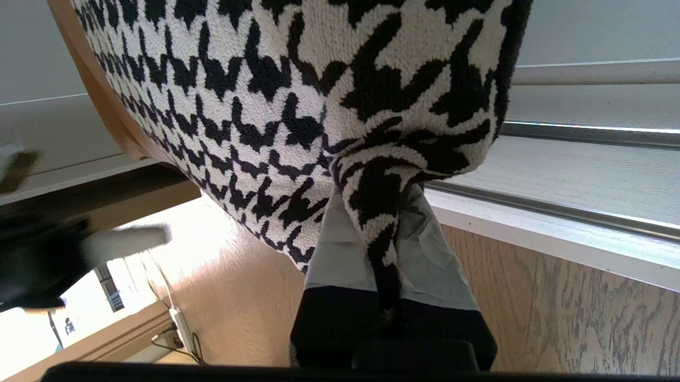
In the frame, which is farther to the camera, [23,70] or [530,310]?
[23,70]

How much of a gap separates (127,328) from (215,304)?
50.6cm

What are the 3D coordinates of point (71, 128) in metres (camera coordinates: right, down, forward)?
(-0.354, -0.084, 0.444)

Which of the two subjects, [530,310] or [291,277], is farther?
[291,277]

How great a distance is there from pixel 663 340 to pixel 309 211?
241mm

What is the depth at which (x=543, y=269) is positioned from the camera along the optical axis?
0.822 ft

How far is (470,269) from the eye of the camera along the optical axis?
0.297 meters

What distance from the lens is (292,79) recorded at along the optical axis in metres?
0.100

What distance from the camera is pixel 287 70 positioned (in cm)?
10.0

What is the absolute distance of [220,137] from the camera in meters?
0.143

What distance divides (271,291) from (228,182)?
49.8 cm

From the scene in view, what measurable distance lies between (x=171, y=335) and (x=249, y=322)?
62.4cm

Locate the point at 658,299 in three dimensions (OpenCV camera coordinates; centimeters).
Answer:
(19.3, 6.6, 20.7)

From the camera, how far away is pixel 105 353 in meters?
1.084

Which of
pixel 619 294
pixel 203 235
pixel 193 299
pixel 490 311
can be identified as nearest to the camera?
pixel 619 294

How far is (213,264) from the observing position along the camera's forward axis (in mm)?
789

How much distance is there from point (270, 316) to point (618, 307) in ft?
1.877

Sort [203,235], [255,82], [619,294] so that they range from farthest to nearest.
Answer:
1. [203,235]
2. [619,294]
3. [255,82]

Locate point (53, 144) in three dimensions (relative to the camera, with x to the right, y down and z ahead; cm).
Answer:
(-37.1, -6.2, 43.4)

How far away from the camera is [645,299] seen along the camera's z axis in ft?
0.693

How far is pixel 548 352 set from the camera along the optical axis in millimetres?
271

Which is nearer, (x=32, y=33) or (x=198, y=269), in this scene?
(x=32, y=33)
